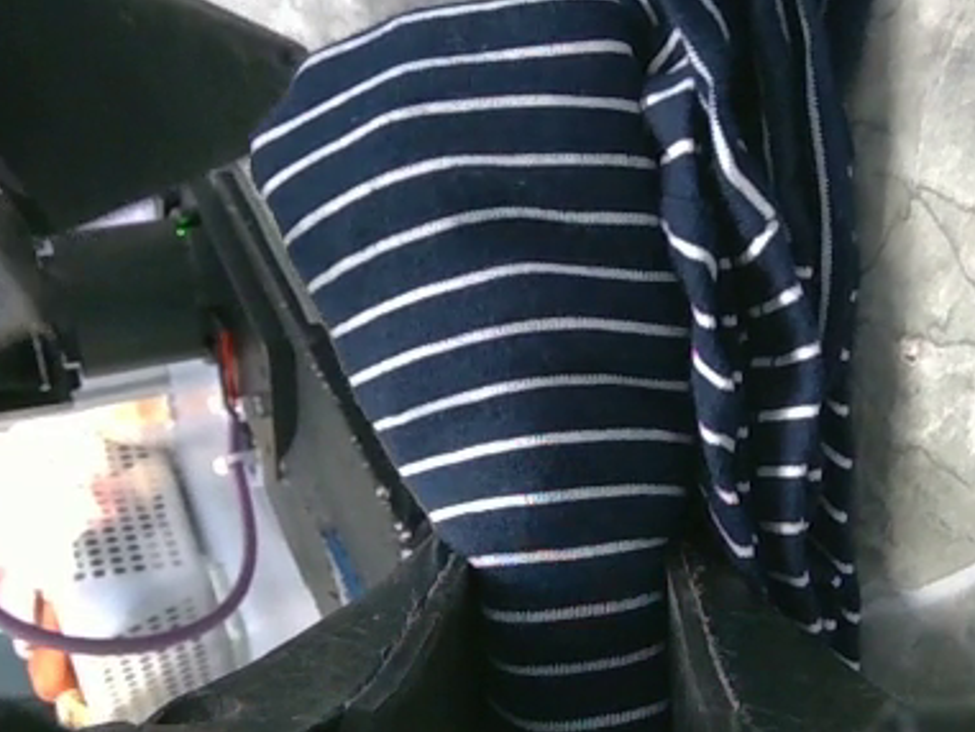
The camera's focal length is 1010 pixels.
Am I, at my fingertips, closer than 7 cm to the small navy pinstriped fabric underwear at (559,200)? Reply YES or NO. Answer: YES.
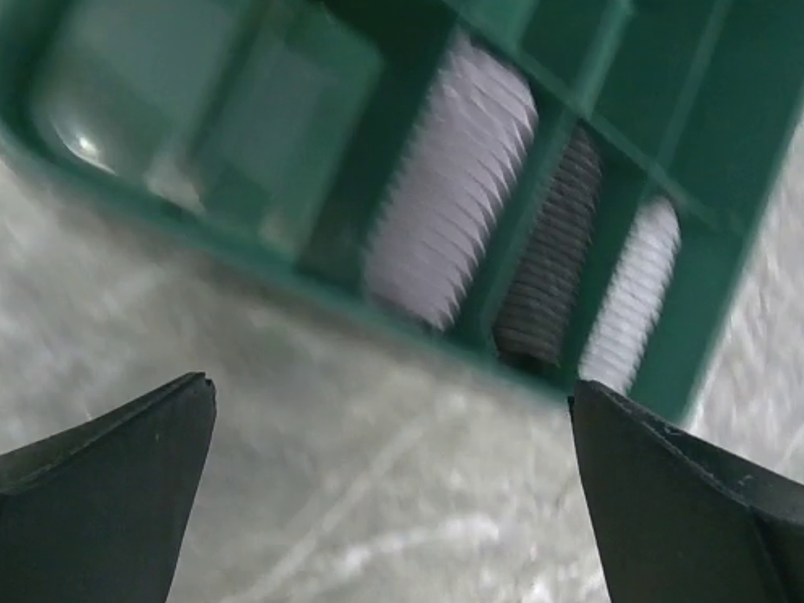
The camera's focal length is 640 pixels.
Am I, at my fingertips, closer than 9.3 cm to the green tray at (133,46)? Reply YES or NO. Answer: NO.
